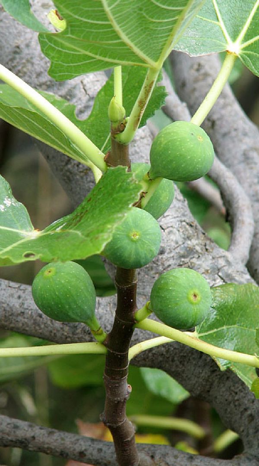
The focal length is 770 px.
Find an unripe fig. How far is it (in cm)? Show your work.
Position in the image: (65, 293)
Edge pixels: (40, 270), (99, 325)
Span in the image = sqrt((99 - 40)^2 + (325 - 270)^2) = 81 px
Physical span: about 4.5 cm
Depth = focal length * physical span / span in the image = 770 * 4.5 / 81 = 42.8 cm
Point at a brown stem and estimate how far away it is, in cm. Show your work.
Position in the image: (118, 154)
Edge pixels: (119, 164), (121, 123)
Span in the image = sqrt((121 - 119)^2 + (164 - 123)^2) = 41 px
Physical span: about 2.2 cm
Depth = focal length * physical span / span in the image = 770 * 2.2 / 41 = 41.3 cm
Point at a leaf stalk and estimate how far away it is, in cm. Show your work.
Position in the image: (215, 89)
Edge pixels: (196, 123), (234, 53)
Span in the image = sqrt((234 - 196)^2 + (123 - 53)^2) = 80 px
Physical span: about 4.7 cm
Depth = focal length * physical span / span in the image = 770 * 4.7 / 80 = 45.2 cm
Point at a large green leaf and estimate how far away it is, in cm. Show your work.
Position in the image: (104, 99)
Edge pixels: (83, 132), (161, 86)
Span in the image = sqrt((161 - 83)^2 + (132 - 86)^2) = 91 px
Physical span: about 6.3 cm
Depth = focal length * physical span / span in the image = 770 * 6.3 / 91 = 53.3 cm
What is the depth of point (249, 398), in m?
0.60
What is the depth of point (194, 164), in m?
0.41
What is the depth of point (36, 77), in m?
0.68
